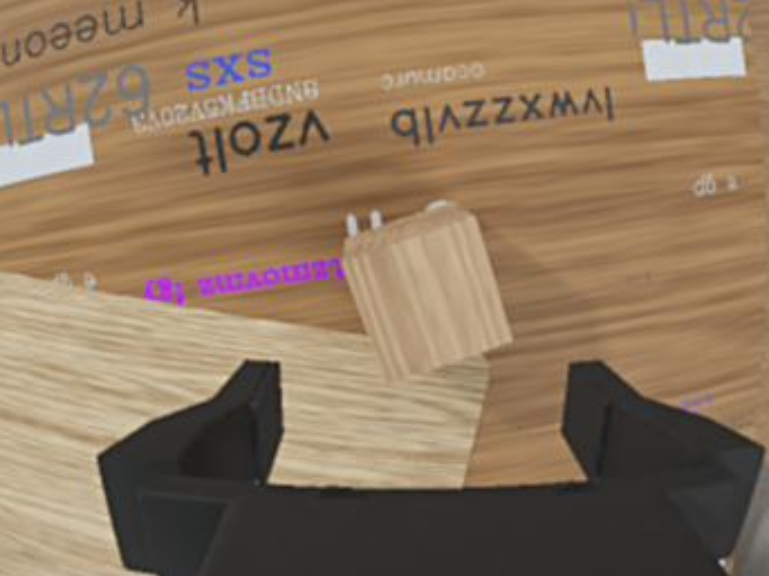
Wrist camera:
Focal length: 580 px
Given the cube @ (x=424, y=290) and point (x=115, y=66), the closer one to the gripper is the cube @ (x=424, y=290).
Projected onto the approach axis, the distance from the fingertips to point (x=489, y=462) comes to 5.0 in.
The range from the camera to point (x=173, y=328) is 10.1 in.
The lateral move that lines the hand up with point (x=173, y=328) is 4.3 in to the left.
